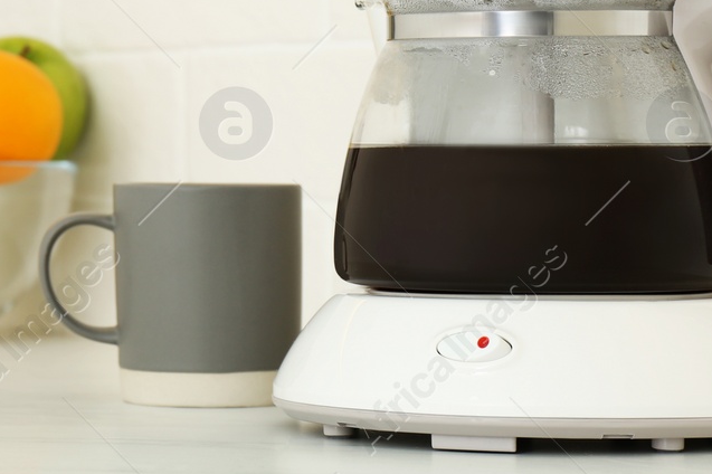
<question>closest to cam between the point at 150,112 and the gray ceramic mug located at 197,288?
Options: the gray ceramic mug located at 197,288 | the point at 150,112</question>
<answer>the gray ceramic mug located at 197,288</answer>
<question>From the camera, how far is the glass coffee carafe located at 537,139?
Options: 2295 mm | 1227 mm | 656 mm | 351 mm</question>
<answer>1227 mm</answer>
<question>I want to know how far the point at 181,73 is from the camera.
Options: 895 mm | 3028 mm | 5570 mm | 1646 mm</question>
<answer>1646 mm</answer>
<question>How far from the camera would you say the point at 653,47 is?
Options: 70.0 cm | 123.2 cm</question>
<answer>123.2 cm</answer>
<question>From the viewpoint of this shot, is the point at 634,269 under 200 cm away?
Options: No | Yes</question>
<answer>Yes</answer>
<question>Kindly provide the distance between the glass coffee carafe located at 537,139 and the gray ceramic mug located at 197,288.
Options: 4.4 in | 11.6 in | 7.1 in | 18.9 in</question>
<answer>7.1 in</answer>
